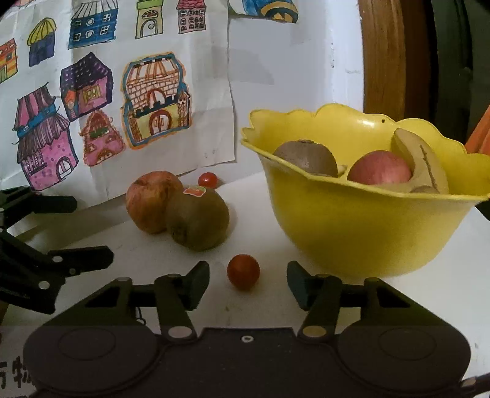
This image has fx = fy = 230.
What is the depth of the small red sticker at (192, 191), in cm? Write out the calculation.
Actual size ≈ 2.1 cm
Edge pixels: (183, 191), (206, 191)
Apparent size = 206 - 183 = 23 px
Distance = focal length × actual size / apparent size = 230 × 2.1 / 23 = 21.0 cm
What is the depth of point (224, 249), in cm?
20.9
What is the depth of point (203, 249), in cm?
20.2
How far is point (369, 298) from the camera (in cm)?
7.0
